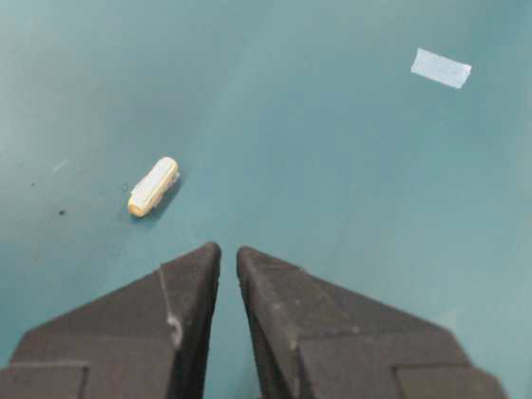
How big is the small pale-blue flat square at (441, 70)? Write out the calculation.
Physical size ~ 2.8 cm
Edges: (413, 60), (467, 79)
Apparent size = sqrt((467 - 413)**2 + (79 - 60)**2) = 57 px
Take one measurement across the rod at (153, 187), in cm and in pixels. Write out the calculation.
Physical size ~ 1.0 cm
Edges: (142, 177), (162, 196)
Apparent size = sqrt((162 - 142)**2 + (196 - 177)**2) = 28 px
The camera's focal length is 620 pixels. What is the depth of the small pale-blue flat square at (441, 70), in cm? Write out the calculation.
Depth = focal length * physical size / apparent size = 620 * 2.8 / 57 = 30.5 cm
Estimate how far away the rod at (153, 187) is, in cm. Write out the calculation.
Depth = focal length * physical size / apparent size = 620 * 1.0 / 28 = 22.1 cm
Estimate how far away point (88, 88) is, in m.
0.25
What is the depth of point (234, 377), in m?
0.20
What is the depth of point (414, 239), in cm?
24.9
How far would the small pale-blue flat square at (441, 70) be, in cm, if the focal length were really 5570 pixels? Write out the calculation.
Depth = focal length * physical size / apparent size = 5570 * 2.8 / 57 = 273.6 cm
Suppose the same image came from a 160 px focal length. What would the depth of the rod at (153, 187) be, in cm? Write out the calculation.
Depth = focal length * physical size / apparent size = 160 * 1.0 / 28 = 5.7 cm
